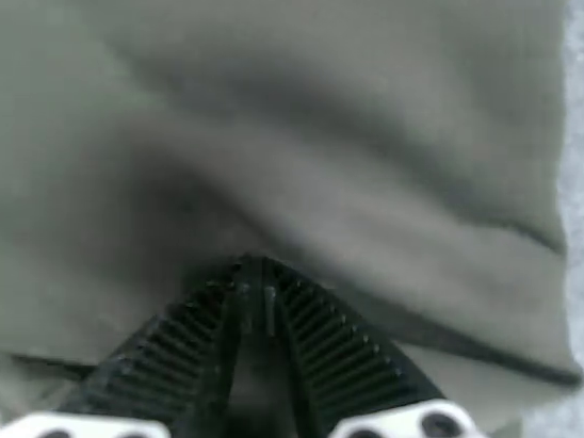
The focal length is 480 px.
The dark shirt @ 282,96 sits eleven centimetres from the camera.
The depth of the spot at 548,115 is eleven centimetres.
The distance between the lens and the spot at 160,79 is eleven centimetres.
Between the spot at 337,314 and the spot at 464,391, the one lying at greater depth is the spot at 464,391.
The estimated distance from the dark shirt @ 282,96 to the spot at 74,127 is five centimetres.
